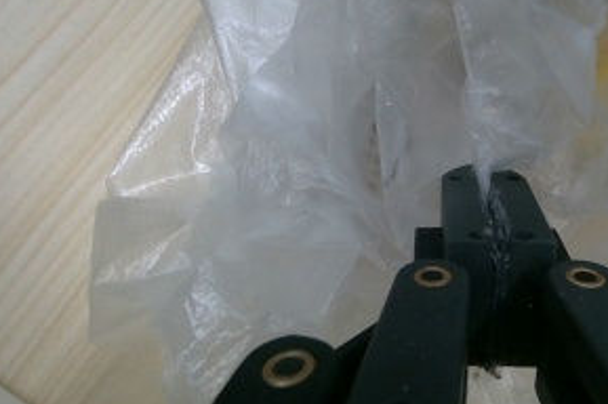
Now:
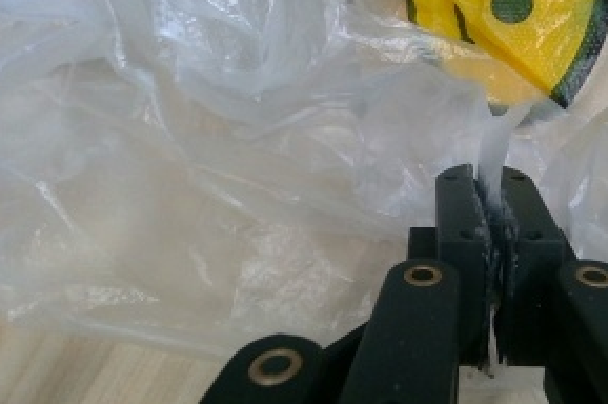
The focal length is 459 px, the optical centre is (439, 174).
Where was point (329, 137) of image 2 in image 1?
hidden
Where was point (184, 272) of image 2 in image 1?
hidden
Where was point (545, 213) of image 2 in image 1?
on the gripper
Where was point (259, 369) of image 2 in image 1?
on the gripper
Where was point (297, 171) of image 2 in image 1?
hidden
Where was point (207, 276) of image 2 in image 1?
hidden
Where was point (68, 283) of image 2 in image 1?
hidden
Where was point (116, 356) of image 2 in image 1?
out of view
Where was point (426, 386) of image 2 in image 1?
on the gripper
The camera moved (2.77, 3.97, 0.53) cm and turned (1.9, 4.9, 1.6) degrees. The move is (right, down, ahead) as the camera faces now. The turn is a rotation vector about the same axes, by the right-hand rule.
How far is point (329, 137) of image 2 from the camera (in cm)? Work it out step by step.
Match in image 1: hidden, so can't triangulate
Estimated depth ≈ 11.0 cm
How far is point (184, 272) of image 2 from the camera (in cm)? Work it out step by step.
Match in image 1: hidden, so can't triangulate
Estimated depth ≈ 9.8 cm
